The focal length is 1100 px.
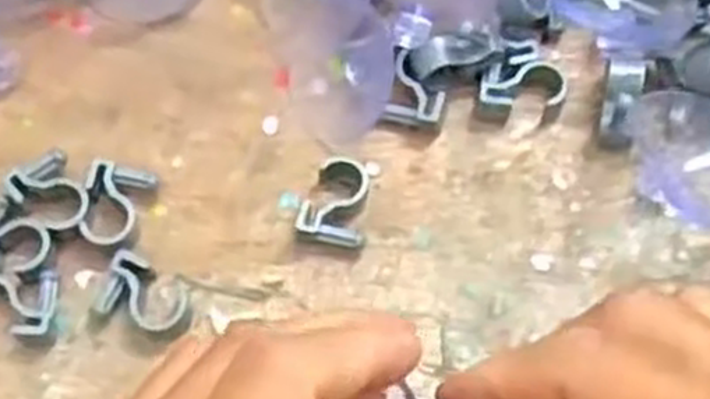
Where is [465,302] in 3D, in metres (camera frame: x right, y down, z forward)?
(0.030, 0.028, 0.300)

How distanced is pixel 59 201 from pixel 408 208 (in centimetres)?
9.8

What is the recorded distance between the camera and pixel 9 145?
1.043 ft

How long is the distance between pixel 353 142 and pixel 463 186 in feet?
0.11

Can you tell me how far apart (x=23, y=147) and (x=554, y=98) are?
15.5 centimetres

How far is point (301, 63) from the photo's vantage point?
328mm

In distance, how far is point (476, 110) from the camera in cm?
32.1

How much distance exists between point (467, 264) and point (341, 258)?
0.04m

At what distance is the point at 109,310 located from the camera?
294mm

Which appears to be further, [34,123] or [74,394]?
[34,123]

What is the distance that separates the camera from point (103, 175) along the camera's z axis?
0.30m

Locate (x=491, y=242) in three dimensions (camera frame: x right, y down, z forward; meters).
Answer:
(0.038, 0.012, 0.307)

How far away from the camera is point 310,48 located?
0.33 metres

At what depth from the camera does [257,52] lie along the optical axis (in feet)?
1.08

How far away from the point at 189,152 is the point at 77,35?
52mm

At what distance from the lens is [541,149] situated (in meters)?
0.32

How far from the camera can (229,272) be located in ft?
0.99

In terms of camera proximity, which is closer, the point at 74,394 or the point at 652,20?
the point at 74,394

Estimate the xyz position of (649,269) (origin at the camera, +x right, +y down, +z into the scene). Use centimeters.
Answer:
(8.1, 1.9, 30.4)
